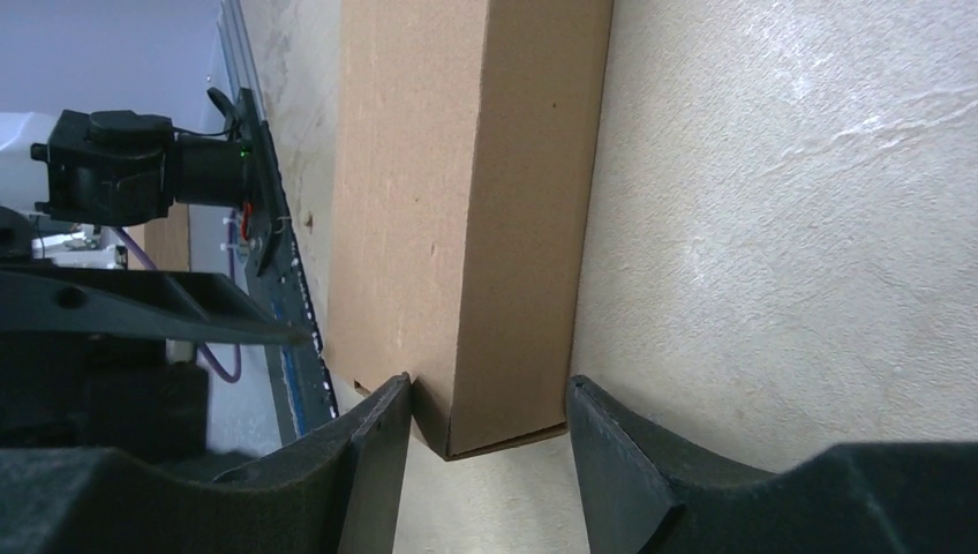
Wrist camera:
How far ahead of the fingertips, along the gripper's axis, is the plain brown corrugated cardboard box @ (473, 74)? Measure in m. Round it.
0.04 metres.
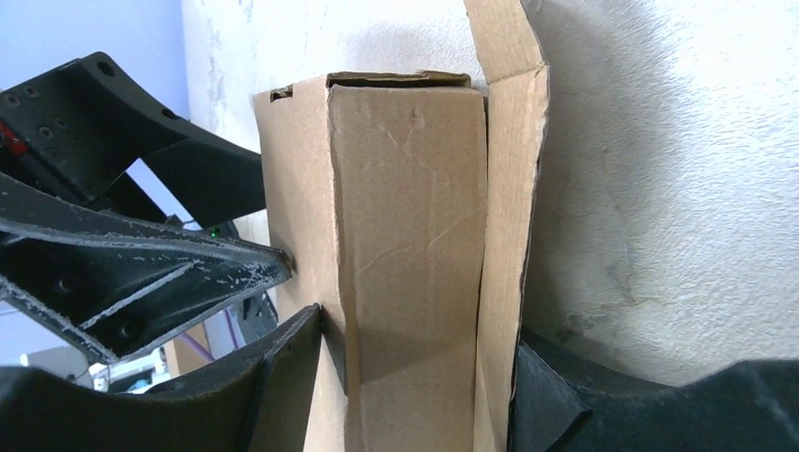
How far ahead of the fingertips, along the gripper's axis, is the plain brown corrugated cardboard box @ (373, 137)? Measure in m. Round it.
0.01 metres.
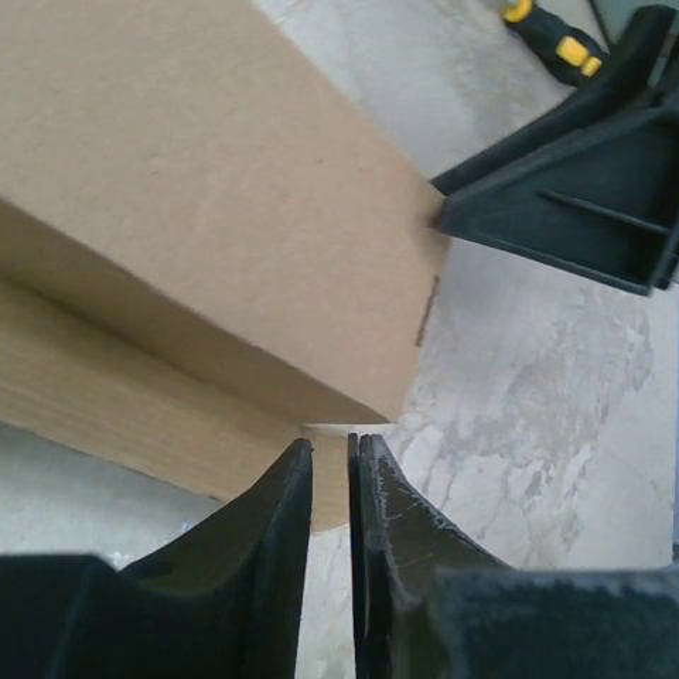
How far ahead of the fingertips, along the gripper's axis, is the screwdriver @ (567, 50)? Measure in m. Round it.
0.32 metres.
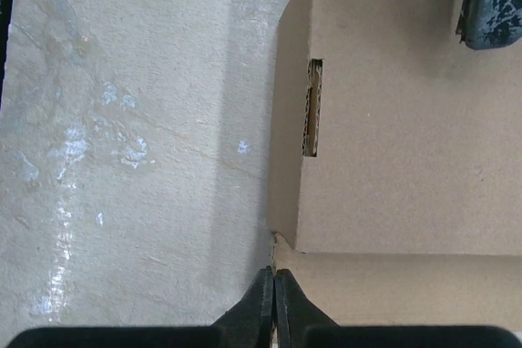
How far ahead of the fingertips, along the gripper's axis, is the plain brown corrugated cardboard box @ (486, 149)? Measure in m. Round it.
0.02 metres.
